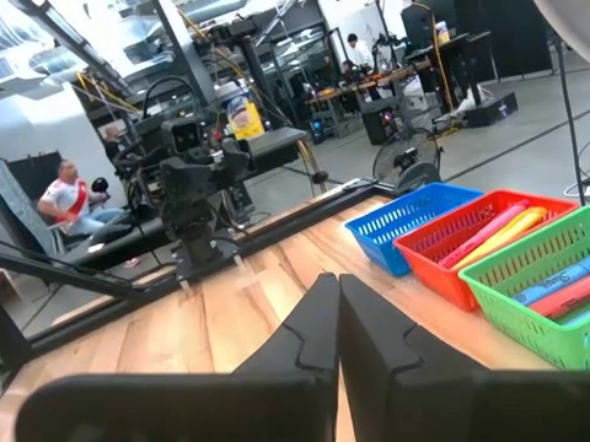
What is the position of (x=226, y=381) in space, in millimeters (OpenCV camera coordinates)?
(-6, 14, 34)

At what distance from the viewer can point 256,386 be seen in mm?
34

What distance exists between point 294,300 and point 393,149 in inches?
109.39

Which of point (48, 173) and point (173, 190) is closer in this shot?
point (173, 190)

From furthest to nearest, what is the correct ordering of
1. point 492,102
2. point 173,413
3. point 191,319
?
1. point 492,102
2. point 191,319
3. point 173,413

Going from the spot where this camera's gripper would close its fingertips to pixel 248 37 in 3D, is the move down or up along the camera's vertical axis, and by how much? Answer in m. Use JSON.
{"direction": "up", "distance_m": 0.619}

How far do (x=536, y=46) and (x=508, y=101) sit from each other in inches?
38.51

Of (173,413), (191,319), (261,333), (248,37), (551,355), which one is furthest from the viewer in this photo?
(248,37)

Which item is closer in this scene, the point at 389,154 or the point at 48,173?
the point at 389,154

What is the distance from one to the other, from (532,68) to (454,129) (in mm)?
1434

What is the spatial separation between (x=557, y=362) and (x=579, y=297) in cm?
7.5

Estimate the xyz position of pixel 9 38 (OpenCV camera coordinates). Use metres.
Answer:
(-2.898, -1.853, 4.046)

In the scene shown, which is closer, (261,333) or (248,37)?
(261,333)

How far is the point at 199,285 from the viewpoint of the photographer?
73.0 centimetres

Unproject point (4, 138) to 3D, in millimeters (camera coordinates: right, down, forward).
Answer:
(-3441, -982, 4711)

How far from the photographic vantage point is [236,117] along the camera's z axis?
1.43m

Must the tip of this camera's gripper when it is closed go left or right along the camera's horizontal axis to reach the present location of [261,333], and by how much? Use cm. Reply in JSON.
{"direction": "left", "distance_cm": 5.4}

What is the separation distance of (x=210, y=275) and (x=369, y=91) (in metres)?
4.97

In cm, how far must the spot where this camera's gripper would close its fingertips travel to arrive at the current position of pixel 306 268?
51.4

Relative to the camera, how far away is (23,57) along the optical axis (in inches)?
173.59

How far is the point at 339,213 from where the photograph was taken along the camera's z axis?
80.5cm

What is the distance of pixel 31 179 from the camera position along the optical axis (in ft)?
15.84

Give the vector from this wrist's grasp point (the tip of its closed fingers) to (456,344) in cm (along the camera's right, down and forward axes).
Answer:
(13.2, 9.0, 24.0)

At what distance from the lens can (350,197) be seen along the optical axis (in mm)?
821

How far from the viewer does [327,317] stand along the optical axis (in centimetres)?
7.7

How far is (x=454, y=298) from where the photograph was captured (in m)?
0.39

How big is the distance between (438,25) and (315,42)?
1450 mm
